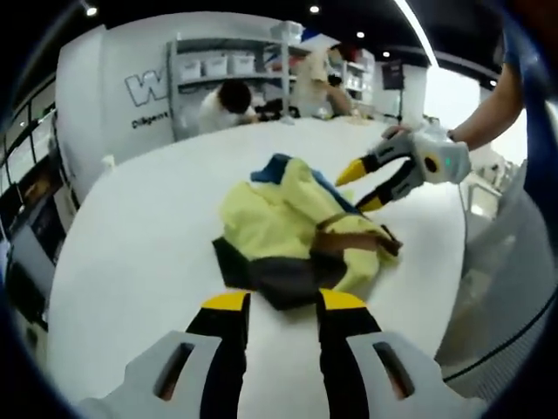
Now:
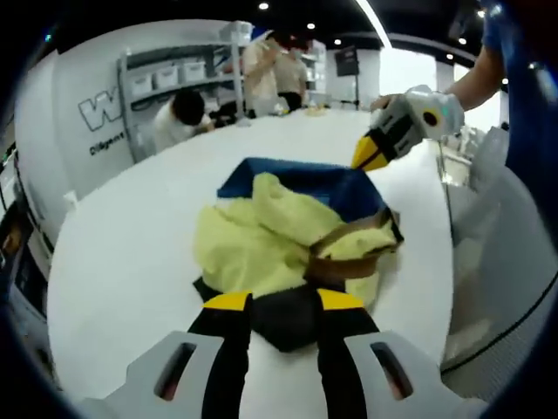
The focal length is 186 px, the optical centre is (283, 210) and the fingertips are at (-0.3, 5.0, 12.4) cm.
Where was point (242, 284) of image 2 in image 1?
[255, 244]
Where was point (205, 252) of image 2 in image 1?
[231, 212]
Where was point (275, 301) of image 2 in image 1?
[280, 264]
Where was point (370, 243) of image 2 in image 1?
[369, 223]
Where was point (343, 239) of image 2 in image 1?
[347, 218]
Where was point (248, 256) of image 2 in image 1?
[266, 224]
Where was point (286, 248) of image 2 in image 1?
[301, 224]
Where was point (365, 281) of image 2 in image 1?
[364, 254]
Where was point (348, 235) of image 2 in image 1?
[351, 216]
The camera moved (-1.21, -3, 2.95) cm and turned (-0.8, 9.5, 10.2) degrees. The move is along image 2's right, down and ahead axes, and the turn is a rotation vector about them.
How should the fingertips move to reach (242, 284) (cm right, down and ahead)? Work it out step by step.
Match in image 1: (255, 244)
Lens distortion: too large to triangulate
Depth by eye ≈ 17.1 cm
Right of the camera ≈ -4.0 cm
Down from the camera ≈ 7.3 cm
Offset = (right, down, depth) - fingertips = (-4.0, 7.3, 17.1) - (-0.3, 5.0, 12.4) = (-3.7, 2.3, 4.7) cm
Between the fingers? no
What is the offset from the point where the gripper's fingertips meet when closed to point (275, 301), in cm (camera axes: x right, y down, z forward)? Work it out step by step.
Match in image 1: (280, 264)
Lens distortion: too large to triangulate
Depth by eye ≈ 15.8 cm
Right of the camera ≈ -0.7 cm
Down from the camera ≈ 8.4 cm
Offset = (right, down, depth) - fingertips = (-0.7, 8.4, 15.8) - (-0.3, 5.0, 12.4) = (-0.4, 3.4, 3.4) cm
Between the fingers? no
